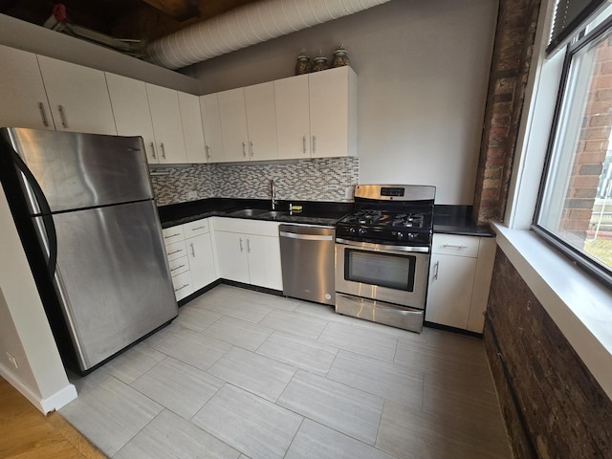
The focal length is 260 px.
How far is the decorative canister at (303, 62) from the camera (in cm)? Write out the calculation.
Endpoints: (303, 49), (301, 74)
Actual size ~ 24.5 cm
Size in pixels = sqrt((303 - 301)**2 + (74 - 49)**2) = 25 px
Depth = focal length * actual size / size in pixels = 260 * 24.5 / 25 = 254.8 cm
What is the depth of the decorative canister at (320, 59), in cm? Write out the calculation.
Endpoints: (319, 50), (319, 71)
Actual size ~ 19.8 cm
Size in pixels = 71 - 50 = 21 px
Depth = focal length * actual size / size in pixels = 260 * 19.8 / 21 = 245.1 cm
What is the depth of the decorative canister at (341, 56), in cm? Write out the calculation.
Endpoints: (340, 43), (340, 67)
Actual size ~ 21.4 cm
Size in pixels = 67 - 43 = 24 px
Depth = focal length * actual size / size in pixels = 260 * 21.4 / 24 = 231.8 cm
